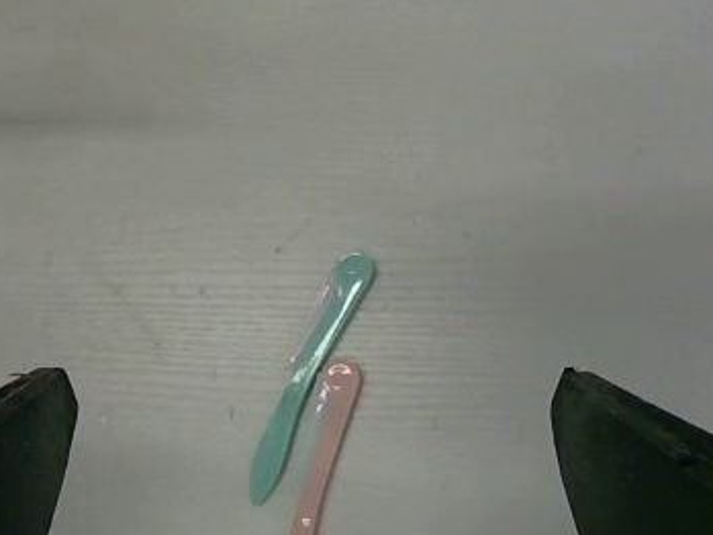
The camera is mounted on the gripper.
How far away from the viewer does pixel [538, 148] sit? Measure in inches. No need to be exact. Number only.
13
What is the distance between pixel [184, 513] and pixel [9, 27], measured point to point? Measure in inches. No need to be exact. Number only.
9
What's the camera depth reading for pixel [80, 297]? Measure in inches. No need to be exact. Number only.
13
How far from the camera would you say pixel [72, 229] is? Measure in inches. No need to be exact. Number only.
13
From the viewpoint of this shot, is pixel [9, 27] under 9 inches away? (Y/N)
N
Guess how far pixel [184, 513] is from the lens. Measure in inches. No need to be exact. Number only.
12
I need to know if pixel [372, 268] is closer than 30 inches to the camera. (Y/N)
Y
So how far is pixel [72, 229] from pixel [444, 362]? Measure in inches. No need to be exact. Number only.
7
